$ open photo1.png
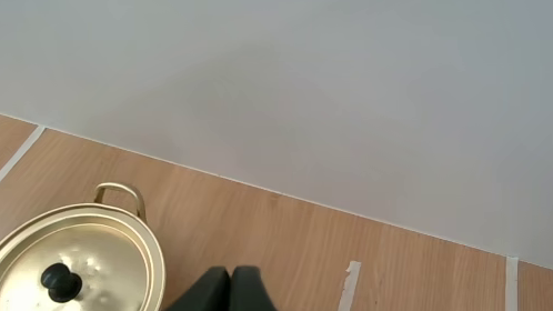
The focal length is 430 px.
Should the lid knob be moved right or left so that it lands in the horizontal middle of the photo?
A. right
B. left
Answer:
A
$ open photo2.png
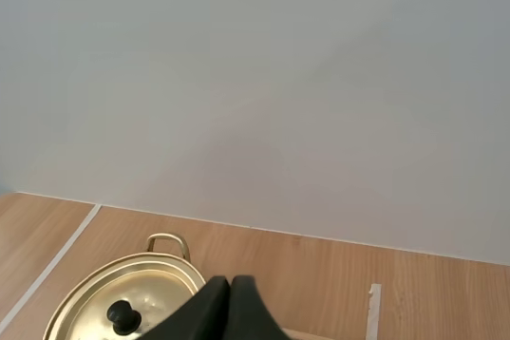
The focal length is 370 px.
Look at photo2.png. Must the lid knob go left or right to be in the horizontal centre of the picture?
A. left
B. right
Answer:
B
